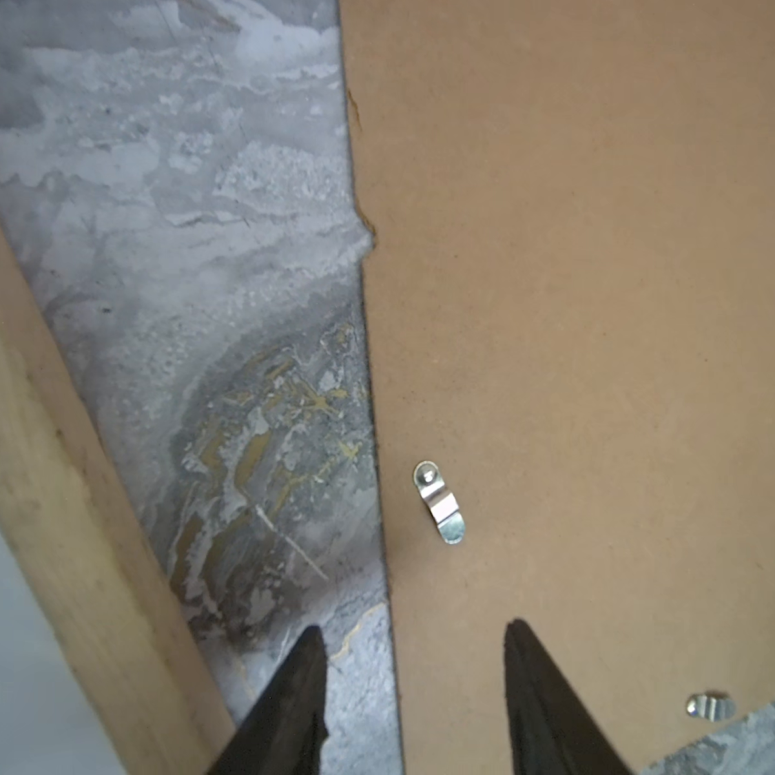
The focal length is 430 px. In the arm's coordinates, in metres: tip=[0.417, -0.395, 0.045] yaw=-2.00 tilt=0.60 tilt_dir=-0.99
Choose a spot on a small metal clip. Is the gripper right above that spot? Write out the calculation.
Small metal clip: at (437, 496)
Spot straight below the gripper: (373, 599)
Error right in the picture ≈ 0.018 m
Error up in the picture ≈ 0.026 m
Picture right, in the arm's axes = (cos(yaw), sin(yaw)) = (cos(-2.00), sin(-2.00)) = (-0.416, -0.909)
Picture up, in the arm's axes = (-sin(yaw), cos(yaw)) = (0.909, -0.416)
Move = error right · picture right + error up · picture up = 0.018 · (-0.416, -0.909) + 0.026 · (0.909, -0.416) = (0.016, -0.027) m
Goal = tip + move = (0.417, -0.395) + (0.016, -0.027) = (0.433, -0.422) m
Length of the move = √(0.016² + (-0.027)²) = 0.031 m
Lined up (within 0.02 m)? 0.031 ≥ 0.02, so no
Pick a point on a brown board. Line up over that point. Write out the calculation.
Brown board: at (648, 203)
Spot straight below the gripper: (373, 599)
Error right in the picture ≈ 0.098 m
Error up in the picture ≈ 0.117 m
Picture right, in the arm's axes = (cos(yaw), sin(yaw)) = (cos(-2.00), sin(-2.00)) = (-0.416, -0.909)
Picture up, in the arm's axes = (-sin(yaw), cos(yaw)) = (0.909, -0.416)
Move = error right · picture right + error up · picture up = 0.098 · (-0.416, -0.909) + 0.117 · (0.909, -0.416) = (0.066, -0.138) m
Goal = tip + move = (0.417, -0.395) + (0.066, -0.138) = (0.483, -0.533) m
Length of the move = √(0.066² + (-0.138)²) = 0.153 m
Lined up before the move (within 0.02 m)? 0.153 ≥ 0.02, so no
